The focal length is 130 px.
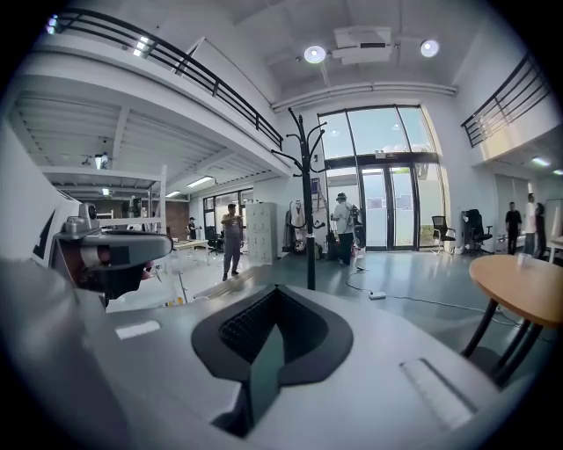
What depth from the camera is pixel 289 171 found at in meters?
3.803

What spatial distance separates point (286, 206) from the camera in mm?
3862

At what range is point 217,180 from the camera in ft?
14.524

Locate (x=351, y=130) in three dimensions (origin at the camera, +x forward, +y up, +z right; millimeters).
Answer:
(3153, 2617, 2053)

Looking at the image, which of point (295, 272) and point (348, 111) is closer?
point (295, 272)

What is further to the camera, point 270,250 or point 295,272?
point 270,250

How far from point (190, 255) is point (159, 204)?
172.79 inches

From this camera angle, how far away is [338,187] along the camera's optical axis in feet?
11.369

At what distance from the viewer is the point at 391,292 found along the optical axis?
1.378m

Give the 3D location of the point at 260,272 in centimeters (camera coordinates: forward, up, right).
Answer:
(274.3, -110.9, -42.5)

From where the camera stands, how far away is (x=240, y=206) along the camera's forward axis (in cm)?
475.2

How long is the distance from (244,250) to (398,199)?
496.9 centimetres

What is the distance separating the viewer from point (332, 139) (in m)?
3.419

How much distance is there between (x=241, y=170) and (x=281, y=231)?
2.213 m

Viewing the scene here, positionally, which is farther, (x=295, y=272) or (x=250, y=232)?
(x=250, y=232)

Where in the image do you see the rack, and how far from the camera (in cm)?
[308,212], 73.5 cm

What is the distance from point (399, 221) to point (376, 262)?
4.767 ft

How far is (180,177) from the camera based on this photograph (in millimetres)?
3253
